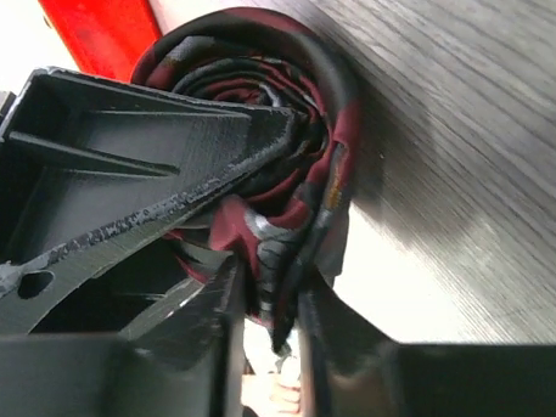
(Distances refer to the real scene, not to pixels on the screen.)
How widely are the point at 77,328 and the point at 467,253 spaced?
0.424 ft

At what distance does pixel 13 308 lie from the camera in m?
0.120

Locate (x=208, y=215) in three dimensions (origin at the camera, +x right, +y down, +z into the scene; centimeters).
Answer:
(-2.0, 0.2, 13.8)

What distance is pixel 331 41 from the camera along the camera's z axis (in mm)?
127

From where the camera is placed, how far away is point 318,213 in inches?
4.84

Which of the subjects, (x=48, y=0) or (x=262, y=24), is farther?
(x=48, y=0)

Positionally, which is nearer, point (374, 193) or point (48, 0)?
point (374, 193)

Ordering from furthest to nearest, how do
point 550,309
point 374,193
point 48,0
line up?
point 48,0 > point 374,193 > point 550,309

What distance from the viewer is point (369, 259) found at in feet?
0.629

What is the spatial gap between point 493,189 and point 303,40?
0.203ft

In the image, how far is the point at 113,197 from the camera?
0.133 metres

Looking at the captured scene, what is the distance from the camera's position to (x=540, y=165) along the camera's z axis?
0.079 metres

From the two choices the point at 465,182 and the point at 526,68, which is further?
the point at 465,182

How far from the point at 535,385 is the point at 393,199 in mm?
111

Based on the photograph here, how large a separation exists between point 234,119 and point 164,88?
3.1 cm

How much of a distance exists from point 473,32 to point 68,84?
0.117 m

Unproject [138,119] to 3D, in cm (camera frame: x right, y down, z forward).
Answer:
(-4.2, -2.7, 14.4)

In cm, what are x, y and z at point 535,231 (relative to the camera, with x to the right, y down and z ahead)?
(4.8, 0.4, 8.8)

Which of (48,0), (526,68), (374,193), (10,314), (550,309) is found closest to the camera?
(526,68)

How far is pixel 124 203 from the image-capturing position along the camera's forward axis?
0.431ft

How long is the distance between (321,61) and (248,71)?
29 millimetres

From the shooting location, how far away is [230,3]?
0.631 feet

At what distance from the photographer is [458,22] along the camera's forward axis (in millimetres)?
80
